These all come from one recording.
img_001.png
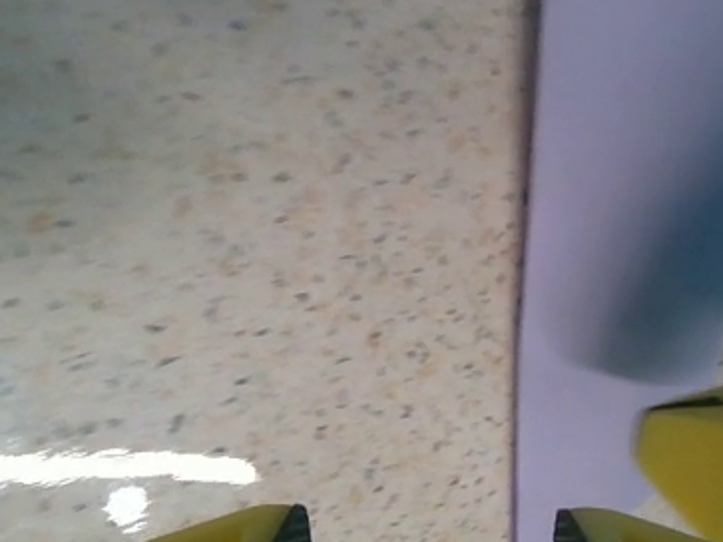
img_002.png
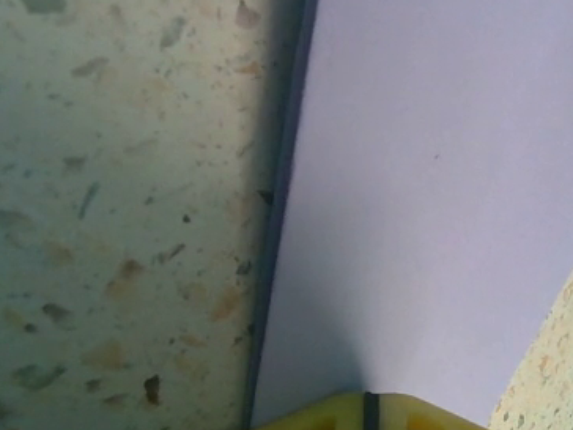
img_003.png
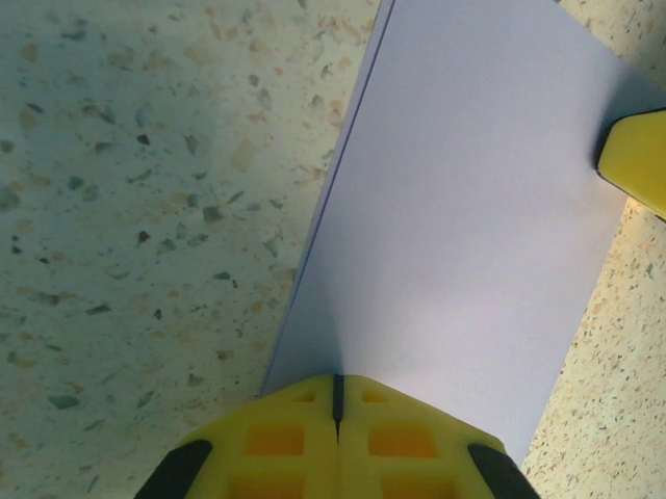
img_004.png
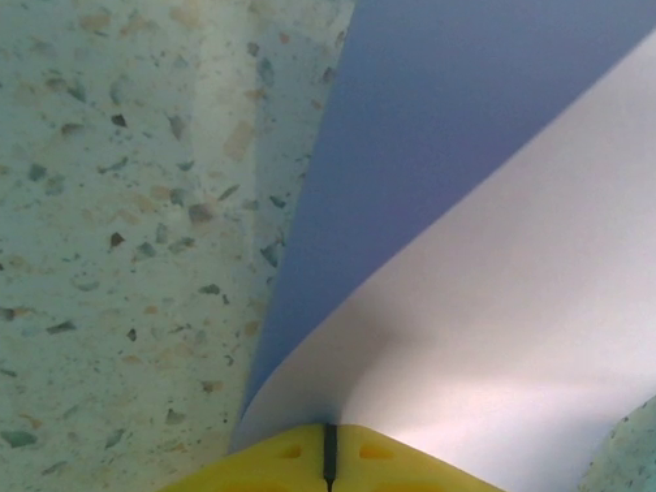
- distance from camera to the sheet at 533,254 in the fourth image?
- about 97 millimeters
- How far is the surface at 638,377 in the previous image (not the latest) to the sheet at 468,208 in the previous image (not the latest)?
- about 129 millimeters
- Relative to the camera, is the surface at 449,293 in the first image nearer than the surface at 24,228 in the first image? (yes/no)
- no
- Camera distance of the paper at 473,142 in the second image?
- about 97 millimeters
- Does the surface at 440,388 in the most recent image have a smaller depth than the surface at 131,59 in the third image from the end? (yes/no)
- no
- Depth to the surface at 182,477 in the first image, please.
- about 165 millimeters
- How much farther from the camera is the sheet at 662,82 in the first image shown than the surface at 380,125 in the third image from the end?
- 121 millimeters
